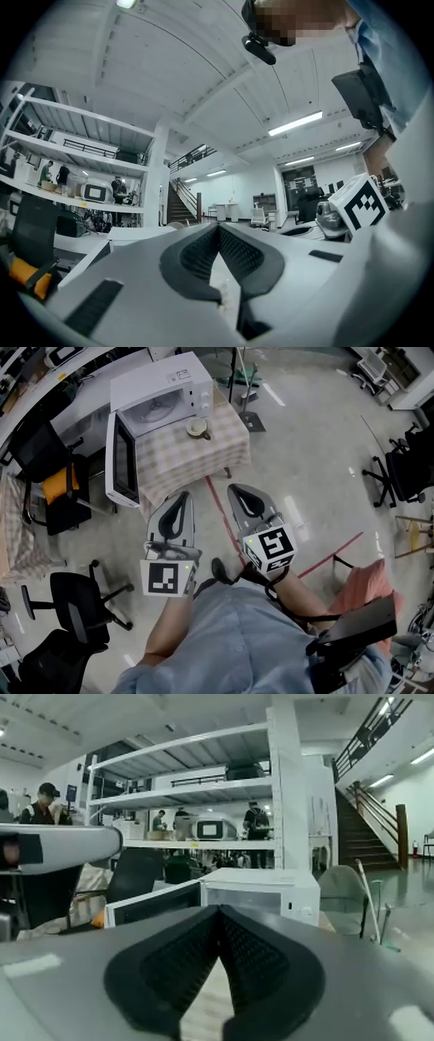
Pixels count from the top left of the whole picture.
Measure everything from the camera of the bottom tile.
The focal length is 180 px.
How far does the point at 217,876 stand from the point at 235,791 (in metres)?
0.887

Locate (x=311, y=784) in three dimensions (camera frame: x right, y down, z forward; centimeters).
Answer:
(192.0, -159.1, 307.7)

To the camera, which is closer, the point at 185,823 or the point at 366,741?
the point at 185,823

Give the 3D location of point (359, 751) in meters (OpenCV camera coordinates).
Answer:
(4.172, -3.076, 3.605)

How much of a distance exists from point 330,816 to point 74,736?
4997 mm

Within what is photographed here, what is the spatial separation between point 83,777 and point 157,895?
5907 mm

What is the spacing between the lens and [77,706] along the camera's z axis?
1.504m

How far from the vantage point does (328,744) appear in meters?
4.918

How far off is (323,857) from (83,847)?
3.843 m

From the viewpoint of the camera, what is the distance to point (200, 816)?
1.421m

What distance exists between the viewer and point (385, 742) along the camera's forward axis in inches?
85.40

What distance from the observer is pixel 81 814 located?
4.165 m

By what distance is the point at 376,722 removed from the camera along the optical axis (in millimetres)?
2472

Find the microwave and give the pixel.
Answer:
(257, 895)

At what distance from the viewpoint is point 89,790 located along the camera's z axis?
164.2 cm

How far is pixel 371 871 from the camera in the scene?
10.439ft

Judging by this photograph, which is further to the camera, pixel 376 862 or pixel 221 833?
pixel 376 862

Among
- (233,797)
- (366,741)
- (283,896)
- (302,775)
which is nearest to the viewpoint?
(283,896)
